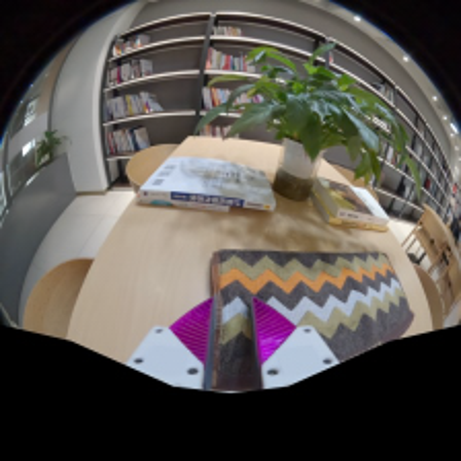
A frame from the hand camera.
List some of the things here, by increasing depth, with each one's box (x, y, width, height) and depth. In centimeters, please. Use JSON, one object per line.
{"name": "thick white book", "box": [138, 156, 138, 54], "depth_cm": 34.4}
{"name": "yellow book", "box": [311, 191, 78, 42], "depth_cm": 37.1}
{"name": "wooden chair", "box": [126, 144, 51, 49], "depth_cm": 64.2}
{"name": "wooden chair", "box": [331, 165, 48, 37], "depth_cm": 79.5}

